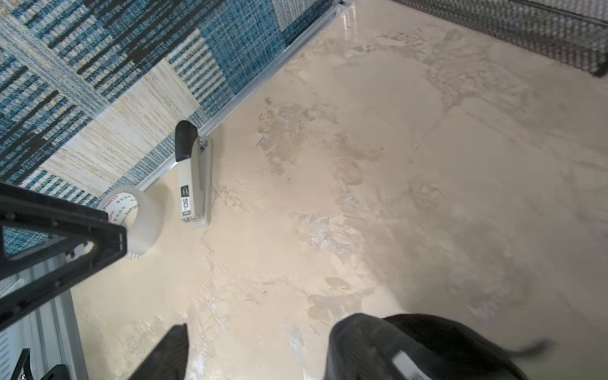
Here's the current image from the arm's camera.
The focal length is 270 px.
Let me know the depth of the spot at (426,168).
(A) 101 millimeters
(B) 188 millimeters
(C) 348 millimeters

(C) 348 millimeters

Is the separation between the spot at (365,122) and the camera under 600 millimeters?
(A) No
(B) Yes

(B) Yes

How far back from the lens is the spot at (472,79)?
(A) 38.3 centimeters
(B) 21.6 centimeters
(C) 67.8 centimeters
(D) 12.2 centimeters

(A) 38.3 centimeters

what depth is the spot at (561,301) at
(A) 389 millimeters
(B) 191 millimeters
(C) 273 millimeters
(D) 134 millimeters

(C) 273 millimeters

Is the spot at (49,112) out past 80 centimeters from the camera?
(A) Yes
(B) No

(B) No

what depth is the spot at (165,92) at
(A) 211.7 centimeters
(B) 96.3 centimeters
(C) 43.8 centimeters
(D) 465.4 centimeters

(C) 43.8 centimeters

